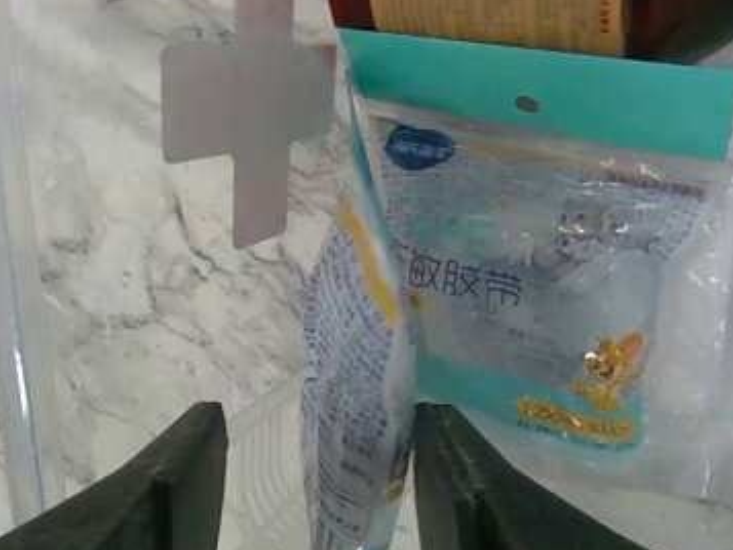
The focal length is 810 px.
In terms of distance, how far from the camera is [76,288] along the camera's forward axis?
28.4cm

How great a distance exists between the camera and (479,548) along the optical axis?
8.4 centimetres

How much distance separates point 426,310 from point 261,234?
46mm

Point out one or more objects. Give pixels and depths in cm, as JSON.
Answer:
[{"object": "teal plaster pack", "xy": [577, 271], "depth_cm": 16.1}, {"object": "thin printed packet", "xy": [358, 395], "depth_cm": 13.8}]

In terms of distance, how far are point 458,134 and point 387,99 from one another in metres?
0.017

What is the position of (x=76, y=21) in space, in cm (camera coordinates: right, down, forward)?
(-8.8, -7.7, 24.9)

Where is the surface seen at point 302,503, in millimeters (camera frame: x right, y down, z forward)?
(-21, 77, 267)

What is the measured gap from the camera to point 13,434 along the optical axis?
32.7cm

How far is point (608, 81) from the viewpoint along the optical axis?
14.8cm

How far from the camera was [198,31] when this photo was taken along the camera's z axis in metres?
0.231

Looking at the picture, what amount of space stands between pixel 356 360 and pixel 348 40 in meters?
0.067

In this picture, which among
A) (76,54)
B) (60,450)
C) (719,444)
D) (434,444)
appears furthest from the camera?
(60,450)

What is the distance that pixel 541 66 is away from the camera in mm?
151

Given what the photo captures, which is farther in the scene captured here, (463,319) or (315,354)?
(463,319)

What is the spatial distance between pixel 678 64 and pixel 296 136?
0.072 metres

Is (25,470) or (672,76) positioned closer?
(672,76)

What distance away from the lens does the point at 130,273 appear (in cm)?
27.0

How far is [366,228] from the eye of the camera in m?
0.145
